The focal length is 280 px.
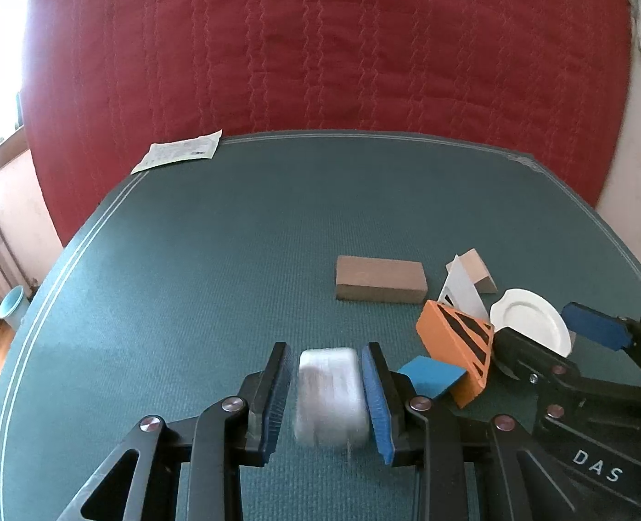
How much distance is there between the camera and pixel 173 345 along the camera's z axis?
158 millimetres

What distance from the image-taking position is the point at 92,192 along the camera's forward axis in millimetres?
498

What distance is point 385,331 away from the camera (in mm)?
166

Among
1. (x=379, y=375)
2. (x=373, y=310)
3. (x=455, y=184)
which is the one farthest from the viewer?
(x=455, y=184)

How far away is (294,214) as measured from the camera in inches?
10.35

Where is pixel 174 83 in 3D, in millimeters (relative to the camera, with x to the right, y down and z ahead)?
(-273, -333, 403)

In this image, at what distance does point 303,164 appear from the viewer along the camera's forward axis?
0.347 meters

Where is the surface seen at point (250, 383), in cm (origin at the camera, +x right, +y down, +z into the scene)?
(-2.4, 4.2, 8.8)

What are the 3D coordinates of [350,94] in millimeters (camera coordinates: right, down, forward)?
(52, -304, 455)

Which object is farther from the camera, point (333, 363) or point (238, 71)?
point (238, 71)

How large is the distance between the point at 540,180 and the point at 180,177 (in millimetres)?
570

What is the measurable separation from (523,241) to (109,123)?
72.2 centimetres

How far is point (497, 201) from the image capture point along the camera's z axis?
0.297 m

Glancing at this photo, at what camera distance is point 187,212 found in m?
0.273

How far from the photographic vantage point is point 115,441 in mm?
105

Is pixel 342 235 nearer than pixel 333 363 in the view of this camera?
No

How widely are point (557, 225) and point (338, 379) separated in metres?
0.349

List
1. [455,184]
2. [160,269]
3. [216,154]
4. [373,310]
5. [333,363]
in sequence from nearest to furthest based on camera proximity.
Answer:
[333,363] → [373,310] → [160,269] → [455,184] → [216,154]

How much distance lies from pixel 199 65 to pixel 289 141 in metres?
0.240

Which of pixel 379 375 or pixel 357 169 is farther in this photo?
pixel 357 169

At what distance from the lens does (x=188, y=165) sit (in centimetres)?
36.7

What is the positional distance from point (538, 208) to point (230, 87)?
531 mm

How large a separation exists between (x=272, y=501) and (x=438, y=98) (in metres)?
0.615
